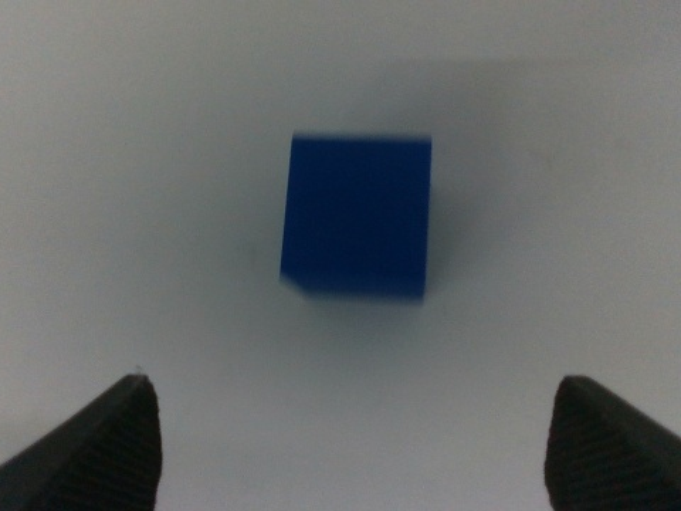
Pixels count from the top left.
Input: Estimate the camera's range to the blue cube near (359, 215). Answer in a sentence.
Output: The blue cube near (359, 215) sits 219 mm from the camera.
Input: Camera-to-point (267, 347) range? Answer in a sentence.
Output: The scene depth at point (267, 347) is 265 mm.
Input: please estimate depth for point (64, 375)
Answer in a sentence.
Output: Point (64, 375) has a depth from the camera of 270 mm.
Input: How far off is the blue cube near (359, 215) from point (366, 341)? Answer in a sentence.
Output: A straight line from point (366, 341) to the blue cube near (359, 215) would be 65 mm long.
Input: Estimate the camera's range to point (406, 271). Answer in a sentence.
Output: The depth of point (406, 271) is 215 mm.
